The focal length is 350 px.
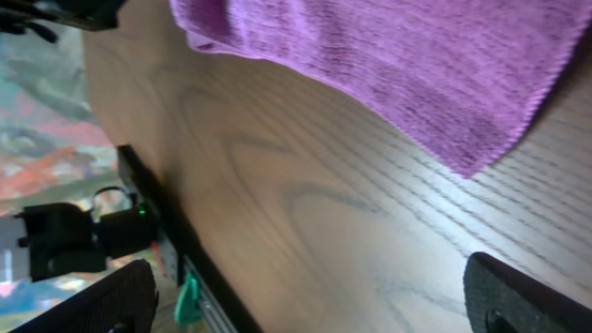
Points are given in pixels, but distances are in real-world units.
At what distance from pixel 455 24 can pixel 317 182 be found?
0.135 metres

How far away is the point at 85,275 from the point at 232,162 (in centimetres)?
25.2

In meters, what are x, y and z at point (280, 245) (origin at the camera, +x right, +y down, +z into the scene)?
(-0.013, 0.065, 0.290)

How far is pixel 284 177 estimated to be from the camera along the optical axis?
0.878 ft

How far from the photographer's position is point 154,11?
41.5cm

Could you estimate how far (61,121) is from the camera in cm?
113.2

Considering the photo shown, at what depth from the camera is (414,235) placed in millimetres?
184

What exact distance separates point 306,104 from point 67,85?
3.740 ft

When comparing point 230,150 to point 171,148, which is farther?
point 171,148

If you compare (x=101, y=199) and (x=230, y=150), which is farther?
(x=101, y=199)

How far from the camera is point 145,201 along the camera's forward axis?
49.6 cm

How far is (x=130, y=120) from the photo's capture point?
59.4 cm

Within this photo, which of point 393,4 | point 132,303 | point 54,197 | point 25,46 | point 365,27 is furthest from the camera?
point 54,197

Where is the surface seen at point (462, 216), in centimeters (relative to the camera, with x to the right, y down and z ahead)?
(7.8, 2.3, 16.1)

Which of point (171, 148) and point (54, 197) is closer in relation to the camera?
point (171, 148)

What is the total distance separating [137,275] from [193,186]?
33.9cm

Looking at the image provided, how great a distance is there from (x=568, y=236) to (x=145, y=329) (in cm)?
14.8

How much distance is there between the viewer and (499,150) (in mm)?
134

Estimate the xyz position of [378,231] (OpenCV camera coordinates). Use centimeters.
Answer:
(4.8, 3.8, 20.4)

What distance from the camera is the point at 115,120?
0.681m

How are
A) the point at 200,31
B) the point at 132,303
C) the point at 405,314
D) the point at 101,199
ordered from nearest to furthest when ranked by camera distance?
the point at 132,303 → the point at 405,314 → the point at 200,31 → the point at 101,199

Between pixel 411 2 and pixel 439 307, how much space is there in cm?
14.9

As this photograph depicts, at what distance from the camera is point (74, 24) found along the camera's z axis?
10.15 inches
